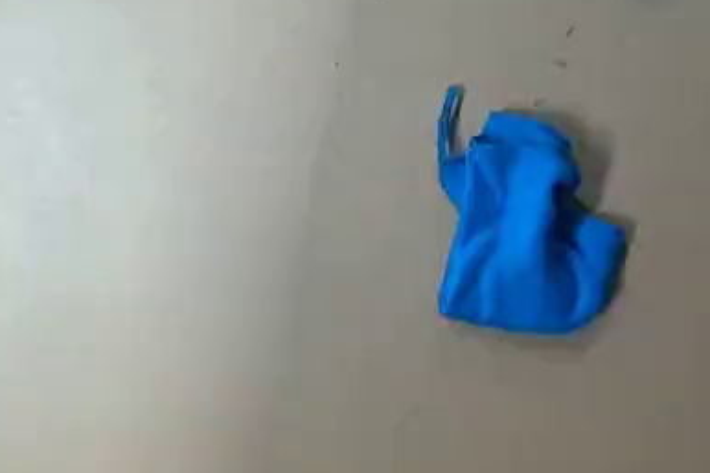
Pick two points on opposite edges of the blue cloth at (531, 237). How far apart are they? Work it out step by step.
Real span ≈ 14.6 cm
Opposite edges: (531, 116), (531, 332)
Apparent span = 332 − 116 = 216 px
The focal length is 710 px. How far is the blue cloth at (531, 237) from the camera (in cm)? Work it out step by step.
Depth = focal length × real span / apparent span = 710 × 14.6 / 216 = 48.0 cm
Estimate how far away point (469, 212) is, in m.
0.459
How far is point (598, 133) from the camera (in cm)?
46.4
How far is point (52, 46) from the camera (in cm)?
45.5
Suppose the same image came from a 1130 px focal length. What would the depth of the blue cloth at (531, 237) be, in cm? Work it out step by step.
Depth = focal length × real span / apparent span = 1130 × 14.6 / 216 = 76.4 cm
